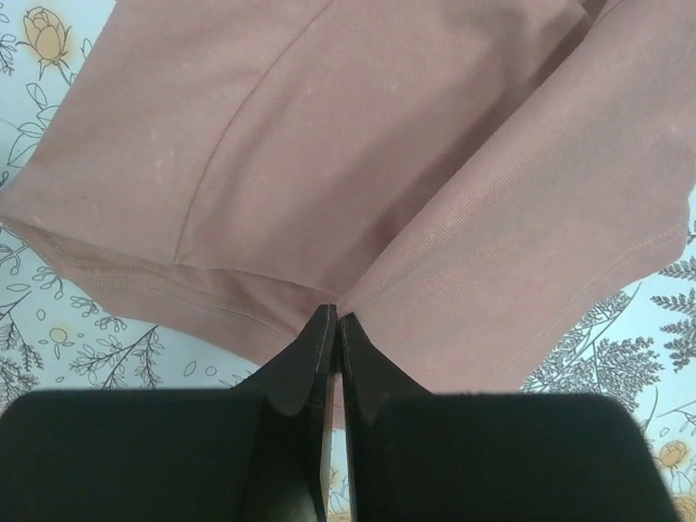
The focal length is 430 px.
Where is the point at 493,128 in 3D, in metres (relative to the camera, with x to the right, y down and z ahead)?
(0.069, -0.061, 0.190)

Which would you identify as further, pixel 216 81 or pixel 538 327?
pixel 538 327

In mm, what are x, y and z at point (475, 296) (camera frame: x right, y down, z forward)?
(60, 14, 187)

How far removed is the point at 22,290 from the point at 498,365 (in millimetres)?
245

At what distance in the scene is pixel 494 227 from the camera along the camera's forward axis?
0.541 feet

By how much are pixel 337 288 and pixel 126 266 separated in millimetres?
101

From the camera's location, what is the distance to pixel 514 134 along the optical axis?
144mm

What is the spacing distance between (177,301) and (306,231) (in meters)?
0.073

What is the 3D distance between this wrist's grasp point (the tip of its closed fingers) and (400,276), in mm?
27

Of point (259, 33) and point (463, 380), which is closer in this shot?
point (259, 33)

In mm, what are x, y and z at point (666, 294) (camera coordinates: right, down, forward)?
(175, 16, 225)

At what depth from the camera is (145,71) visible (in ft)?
0.573

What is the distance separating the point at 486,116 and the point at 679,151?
0.260 ft

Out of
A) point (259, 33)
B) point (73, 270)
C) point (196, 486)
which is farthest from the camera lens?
point (73, 270)

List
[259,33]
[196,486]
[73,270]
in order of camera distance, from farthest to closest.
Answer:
1. [73,270]
2. [259,33]
3. [196,486]

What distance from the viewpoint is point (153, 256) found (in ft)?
0.634

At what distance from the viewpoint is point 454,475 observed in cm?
3.0

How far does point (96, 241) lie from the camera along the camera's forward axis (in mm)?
188

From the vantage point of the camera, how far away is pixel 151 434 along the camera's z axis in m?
0.031

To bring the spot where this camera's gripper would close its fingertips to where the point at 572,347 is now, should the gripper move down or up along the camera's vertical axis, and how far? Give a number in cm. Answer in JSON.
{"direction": "down", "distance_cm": 2.8}

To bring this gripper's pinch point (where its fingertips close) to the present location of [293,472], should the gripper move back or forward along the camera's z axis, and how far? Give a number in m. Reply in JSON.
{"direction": "back", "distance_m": 0.094}

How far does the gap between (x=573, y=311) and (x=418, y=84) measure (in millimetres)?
134

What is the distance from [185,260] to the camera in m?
0.198

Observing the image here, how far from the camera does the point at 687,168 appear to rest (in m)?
0.180

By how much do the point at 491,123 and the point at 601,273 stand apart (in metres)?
0.090

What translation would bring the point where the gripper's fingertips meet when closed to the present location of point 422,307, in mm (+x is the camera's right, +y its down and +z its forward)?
(37, 0, 34)
